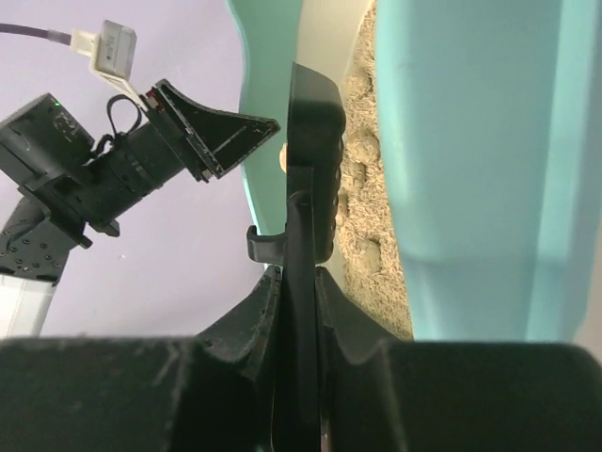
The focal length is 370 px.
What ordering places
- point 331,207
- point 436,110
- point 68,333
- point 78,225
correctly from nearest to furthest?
point 436,110 → point 331,207 → point 78,225 → point 68,333

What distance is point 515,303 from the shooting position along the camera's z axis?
151 millimetres

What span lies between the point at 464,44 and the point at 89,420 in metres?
0.16

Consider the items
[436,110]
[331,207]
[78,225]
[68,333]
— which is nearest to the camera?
[436,110]

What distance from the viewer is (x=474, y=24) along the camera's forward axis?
136mm

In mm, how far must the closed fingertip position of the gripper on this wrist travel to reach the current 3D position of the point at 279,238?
18

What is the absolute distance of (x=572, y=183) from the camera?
0.14m

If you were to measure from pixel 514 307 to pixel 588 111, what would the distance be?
0.267ft

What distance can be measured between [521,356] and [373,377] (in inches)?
0.59

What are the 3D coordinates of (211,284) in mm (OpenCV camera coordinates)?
(-212, 130, 850)

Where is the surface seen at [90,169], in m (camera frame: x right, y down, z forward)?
(-0.188, -0.052, 0.322)

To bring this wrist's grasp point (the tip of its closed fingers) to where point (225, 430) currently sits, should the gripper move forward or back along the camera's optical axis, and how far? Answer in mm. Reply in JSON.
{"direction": "back", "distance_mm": 96}

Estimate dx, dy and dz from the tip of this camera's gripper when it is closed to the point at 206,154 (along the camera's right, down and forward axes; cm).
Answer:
(-8.9, -8.7, 19.4)

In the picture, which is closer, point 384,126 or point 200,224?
point 384,126

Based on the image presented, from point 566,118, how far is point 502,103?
2.7cm

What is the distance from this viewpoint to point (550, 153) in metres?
0.14

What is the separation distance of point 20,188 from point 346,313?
0.34 metres

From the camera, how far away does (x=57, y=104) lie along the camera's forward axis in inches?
11.87

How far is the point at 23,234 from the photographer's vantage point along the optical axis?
320mm

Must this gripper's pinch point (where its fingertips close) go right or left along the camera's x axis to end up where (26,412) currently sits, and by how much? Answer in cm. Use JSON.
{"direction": "left", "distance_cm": 2.1}

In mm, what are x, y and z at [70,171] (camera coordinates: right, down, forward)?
(-197, -48, 307)

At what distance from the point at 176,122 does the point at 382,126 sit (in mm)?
239

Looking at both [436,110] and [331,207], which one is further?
[331,207]

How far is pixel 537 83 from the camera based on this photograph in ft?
0.46

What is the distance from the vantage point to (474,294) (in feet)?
0.49

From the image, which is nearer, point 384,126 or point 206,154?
point 384,126

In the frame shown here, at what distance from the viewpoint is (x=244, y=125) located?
35.8 centimetres
